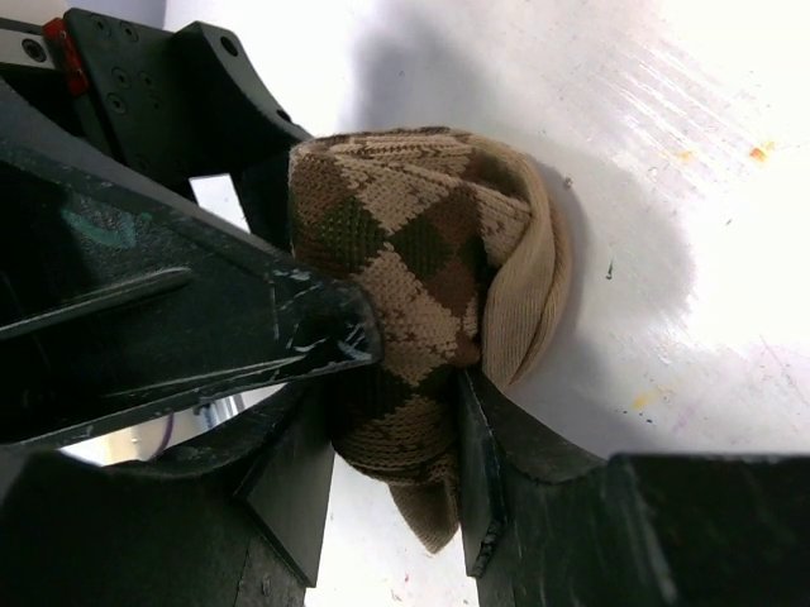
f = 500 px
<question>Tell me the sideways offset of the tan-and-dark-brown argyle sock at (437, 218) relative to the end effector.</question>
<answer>right: 0.010 m</answer>
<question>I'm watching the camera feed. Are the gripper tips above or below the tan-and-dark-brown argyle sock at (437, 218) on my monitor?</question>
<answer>below</answer>
